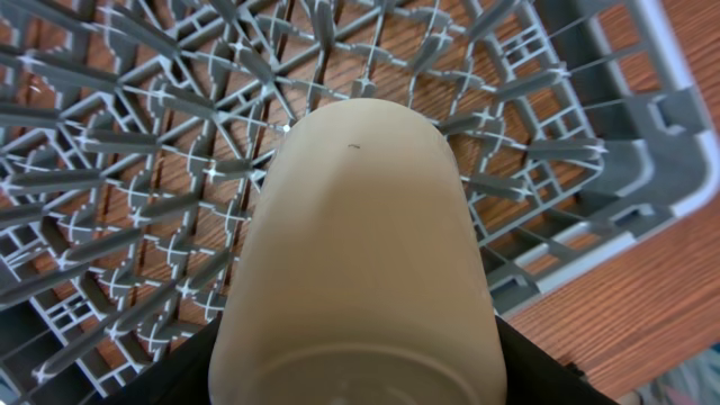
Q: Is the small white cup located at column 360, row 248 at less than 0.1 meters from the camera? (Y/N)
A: Y
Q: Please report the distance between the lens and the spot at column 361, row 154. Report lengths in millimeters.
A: 84 millimeters
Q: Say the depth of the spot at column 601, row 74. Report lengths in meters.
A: 0.259 meters
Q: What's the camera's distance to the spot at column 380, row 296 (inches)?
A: 2.4 inches
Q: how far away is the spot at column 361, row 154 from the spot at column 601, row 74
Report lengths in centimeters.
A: 25.9 centimeters
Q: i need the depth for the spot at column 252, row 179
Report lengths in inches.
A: 11.5 inches
